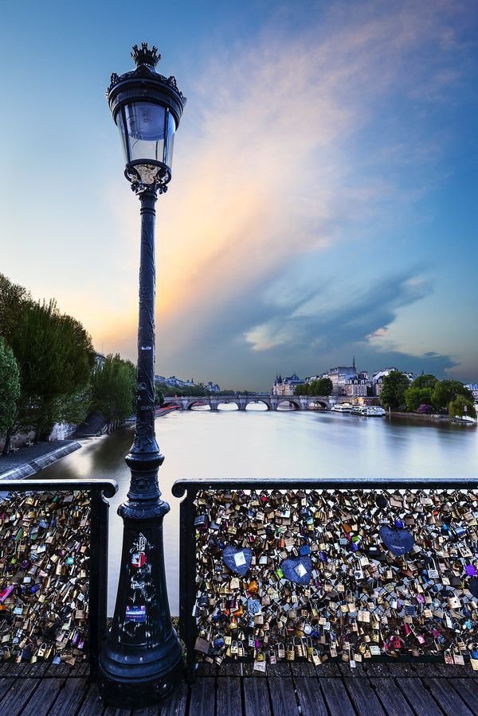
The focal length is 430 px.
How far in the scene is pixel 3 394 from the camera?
1794 cm

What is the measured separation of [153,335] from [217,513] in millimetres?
1274

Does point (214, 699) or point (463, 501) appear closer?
point (214, 699)

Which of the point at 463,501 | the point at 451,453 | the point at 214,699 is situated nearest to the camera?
the point at 214,699

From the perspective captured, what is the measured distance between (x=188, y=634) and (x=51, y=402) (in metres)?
23.4

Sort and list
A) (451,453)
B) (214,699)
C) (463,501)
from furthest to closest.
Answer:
(451,453)
(463,501)
(214,699)

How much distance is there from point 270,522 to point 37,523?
1.56 metres

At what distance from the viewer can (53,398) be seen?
78.1 ft

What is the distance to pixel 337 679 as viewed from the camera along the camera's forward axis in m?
2.64

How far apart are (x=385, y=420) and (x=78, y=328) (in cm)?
5785

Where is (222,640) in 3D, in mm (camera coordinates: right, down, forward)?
(-105, 1824, 2762)

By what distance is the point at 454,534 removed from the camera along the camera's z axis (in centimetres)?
289

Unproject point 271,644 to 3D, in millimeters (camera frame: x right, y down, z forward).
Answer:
(208, 1845, 2762)

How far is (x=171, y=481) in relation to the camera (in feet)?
58.6

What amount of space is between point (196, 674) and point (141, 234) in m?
2.87

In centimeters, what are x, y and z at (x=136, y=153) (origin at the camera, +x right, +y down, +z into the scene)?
(-69, -139, 291)

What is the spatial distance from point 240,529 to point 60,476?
18.2 m

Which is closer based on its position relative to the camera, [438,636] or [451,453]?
[438,636]

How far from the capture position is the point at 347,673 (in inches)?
105

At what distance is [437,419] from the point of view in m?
71.1

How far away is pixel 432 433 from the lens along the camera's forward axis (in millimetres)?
46969

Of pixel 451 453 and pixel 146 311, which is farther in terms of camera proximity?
pixel 451 453

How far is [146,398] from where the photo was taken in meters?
2.85
